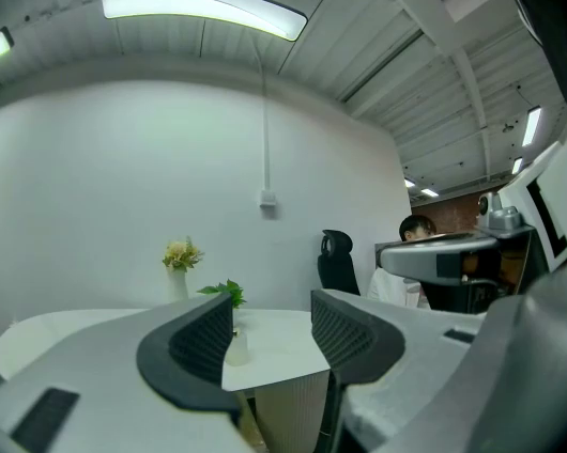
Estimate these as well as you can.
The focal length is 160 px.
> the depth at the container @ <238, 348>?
approx. 344 mm
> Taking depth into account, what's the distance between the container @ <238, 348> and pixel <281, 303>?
approx. 575 mm
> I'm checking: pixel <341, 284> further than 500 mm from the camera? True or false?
true
